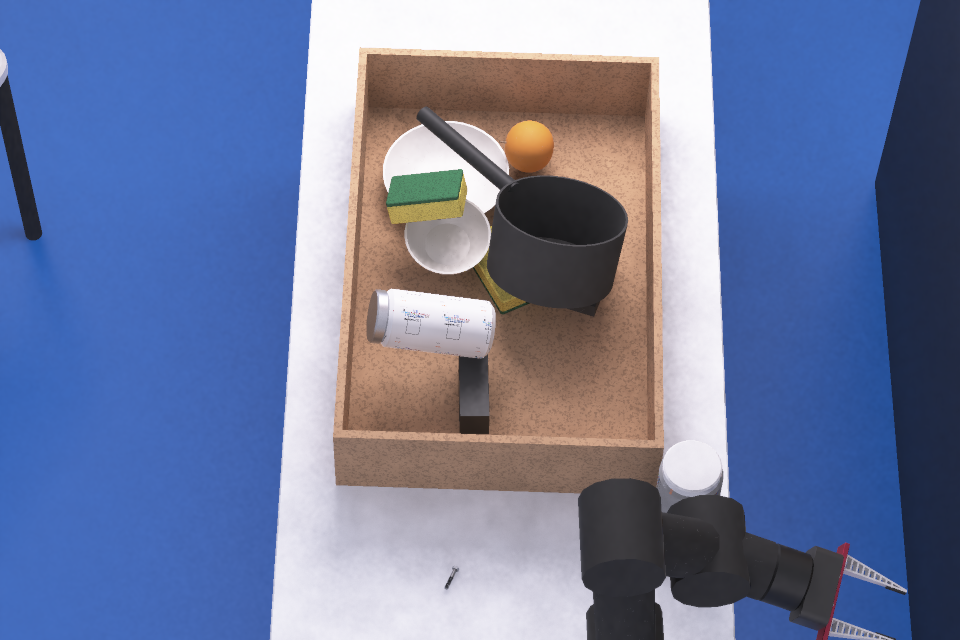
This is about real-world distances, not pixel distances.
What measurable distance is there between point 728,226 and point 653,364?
1.161 metres

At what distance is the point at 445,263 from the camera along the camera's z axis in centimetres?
336.3

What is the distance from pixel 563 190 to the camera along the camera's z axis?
131.86 inches

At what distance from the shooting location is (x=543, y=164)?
342.7 cm

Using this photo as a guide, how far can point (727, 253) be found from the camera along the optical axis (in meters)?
4.289

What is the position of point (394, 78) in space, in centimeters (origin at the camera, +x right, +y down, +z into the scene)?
(-11.5, -32.5, 347.8)

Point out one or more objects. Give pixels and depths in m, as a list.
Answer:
- bowl [450,241]: 3.375 m
- jar [431,323]: 3.189 m

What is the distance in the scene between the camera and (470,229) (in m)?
3.377

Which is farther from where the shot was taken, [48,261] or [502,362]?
[48,261]

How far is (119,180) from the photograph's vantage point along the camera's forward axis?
171.15 inches

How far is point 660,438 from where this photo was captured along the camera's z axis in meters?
3.124

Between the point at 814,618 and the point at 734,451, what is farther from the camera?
the point at 734,451

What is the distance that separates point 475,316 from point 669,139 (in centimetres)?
47.4

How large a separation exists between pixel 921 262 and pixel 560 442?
1.002 metres

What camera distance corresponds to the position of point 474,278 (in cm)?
338.5

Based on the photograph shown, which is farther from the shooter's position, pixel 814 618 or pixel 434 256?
pixel 434 256

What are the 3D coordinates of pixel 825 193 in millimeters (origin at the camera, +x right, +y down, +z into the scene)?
(583, -214, 4359)

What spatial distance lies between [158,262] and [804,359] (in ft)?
3.514
